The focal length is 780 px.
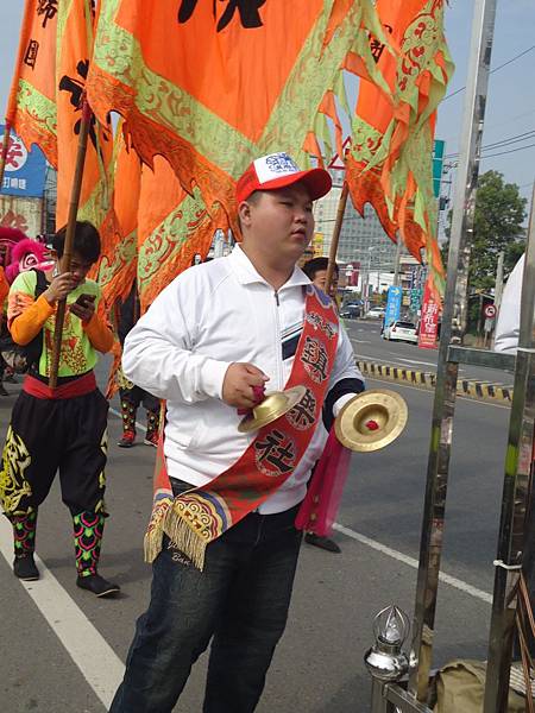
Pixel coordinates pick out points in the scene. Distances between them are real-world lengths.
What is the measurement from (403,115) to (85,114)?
161cm

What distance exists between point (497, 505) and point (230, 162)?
130 inches

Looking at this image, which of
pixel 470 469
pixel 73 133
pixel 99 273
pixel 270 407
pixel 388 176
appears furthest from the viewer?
pixel 470 469

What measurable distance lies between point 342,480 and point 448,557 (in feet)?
8.71

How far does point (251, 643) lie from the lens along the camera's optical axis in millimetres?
2152

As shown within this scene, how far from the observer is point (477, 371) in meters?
20.6

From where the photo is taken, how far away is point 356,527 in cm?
499

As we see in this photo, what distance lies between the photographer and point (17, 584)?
12.3 feet

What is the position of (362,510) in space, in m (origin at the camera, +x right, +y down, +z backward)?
(0.65, 1.06, -5.39)

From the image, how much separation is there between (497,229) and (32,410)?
2.30m

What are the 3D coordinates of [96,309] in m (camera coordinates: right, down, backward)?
(-0.82, -0.23, -3.75)

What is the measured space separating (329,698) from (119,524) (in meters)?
2.23

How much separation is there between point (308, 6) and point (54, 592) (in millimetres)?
3143

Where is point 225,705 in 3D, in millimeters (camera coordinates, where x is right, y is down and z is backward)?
(-120, 996, -2230)

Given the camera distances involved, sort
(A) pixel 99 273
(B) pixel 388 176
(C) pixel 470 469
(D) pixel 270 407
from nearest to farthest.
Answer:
1. (D) pixel 270 407
2. (B) pixel 388 176
3. (A) pixel 99 273
4. (C) pixel 470 469

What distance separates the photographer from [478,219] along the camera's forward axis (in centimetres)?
176

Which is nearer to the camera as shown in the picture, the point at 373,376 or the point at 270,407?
the point at 270,407

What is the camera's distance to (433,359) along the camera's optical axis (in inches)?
947

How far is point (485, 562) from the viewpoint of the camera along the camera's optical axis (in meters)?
4.45

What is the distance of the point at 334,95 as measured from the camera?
4.37m

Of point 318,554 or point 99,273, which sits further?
point 99,273

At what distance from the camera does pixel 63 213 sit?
16.0 ft
